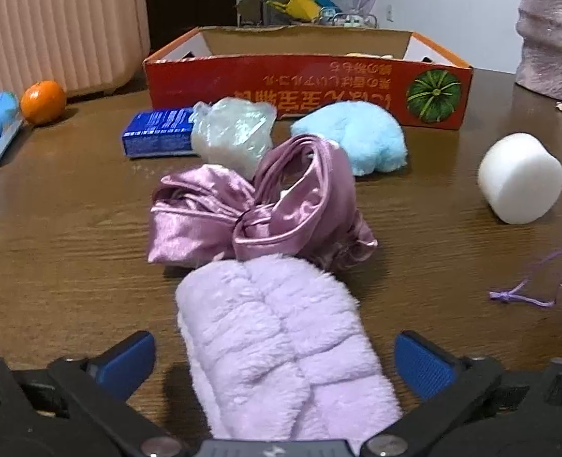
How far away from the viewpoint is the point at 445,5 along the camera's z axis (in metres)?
1.156

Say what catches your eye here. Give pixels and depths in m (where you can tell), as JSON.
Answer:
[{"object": "blue packet", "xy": [158, 134], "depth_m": 0.301}, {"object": "crumpled clear bag", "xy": [234, 134]}, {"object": "fluffy lilac cloth", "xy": [283, 344], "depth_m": 0.117}, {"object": "red cardboard box", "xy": [308, 88], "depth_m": 0.346}, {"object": "white foam cylinder", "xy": [521, 183], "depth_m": 0.214}, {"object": "pale blue plush", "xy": [356, 139], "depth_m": 0.274}]

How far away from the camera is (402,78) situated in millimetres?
333

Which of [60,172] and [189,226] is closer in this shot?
[189,226]

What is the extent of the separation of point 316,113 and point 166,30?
4.614 m

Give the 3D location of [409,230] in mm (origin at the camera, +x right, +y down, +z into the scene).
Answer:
(80, 1, 233)

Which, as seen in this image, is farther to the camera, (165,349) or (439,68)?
(439,68)

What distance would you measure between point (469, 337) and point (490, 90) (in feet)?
1.586

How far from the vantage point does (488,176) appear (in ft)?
0.753

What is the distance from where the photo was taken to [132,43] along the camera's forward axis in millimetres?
450

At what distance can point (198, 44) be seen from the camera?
1.594 ft

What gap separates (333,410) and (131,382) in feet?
0.212

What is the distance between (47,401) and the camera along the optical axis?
3.08 inches

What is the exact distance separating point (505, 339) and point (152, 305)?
0.180 metres

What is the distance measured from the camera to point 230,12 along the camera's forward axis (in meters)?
4.052

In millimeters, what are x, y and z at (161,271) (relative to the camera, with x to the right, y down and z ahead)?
(-66, 24, 207)

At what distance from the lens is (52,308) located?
18.3 centimetres

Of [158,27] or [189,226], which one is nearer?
[189,226]
